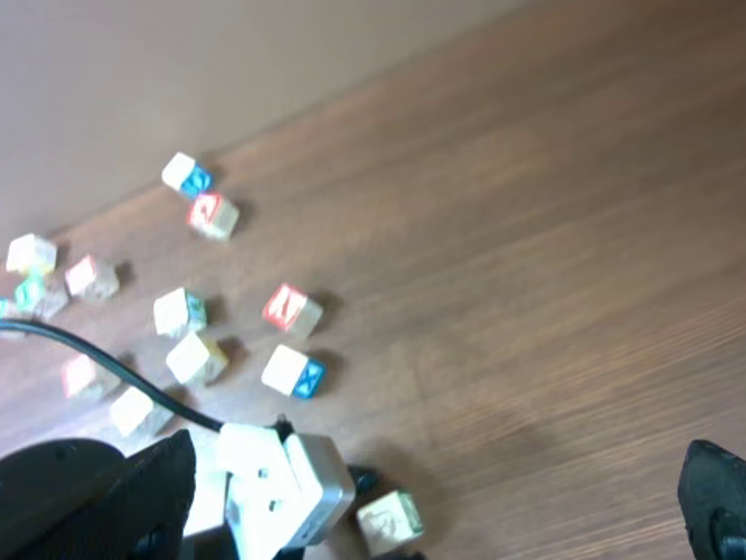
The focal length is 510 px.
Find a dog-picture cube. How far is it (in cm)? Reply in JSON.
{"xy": [179, 308], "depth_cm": 43.9}
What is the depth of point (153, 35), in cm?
43.0
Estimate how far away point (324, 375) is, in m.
0.41
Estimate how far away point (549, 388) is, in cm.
36.1
